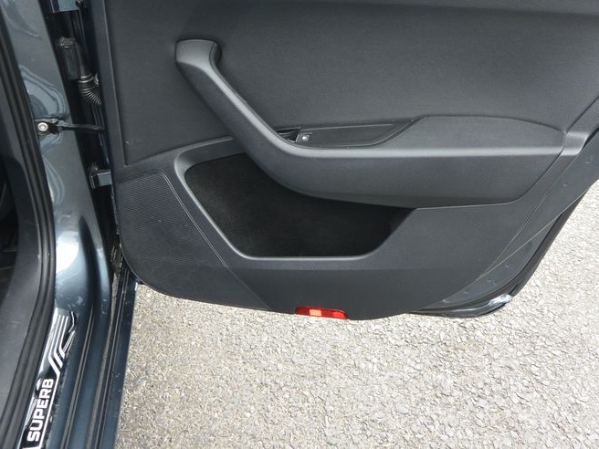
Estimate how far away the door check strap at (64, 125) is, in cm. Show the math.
Opposite edges: (35, 126), (102, 126)
Actual span ~ 11.7 cm
Span in the image = 102 - 35 = 67 px
Focal length ~ 700 px
Distance = focal length * actual span / span in the image = 700 * 11.7 / 67 = 122.2 cm
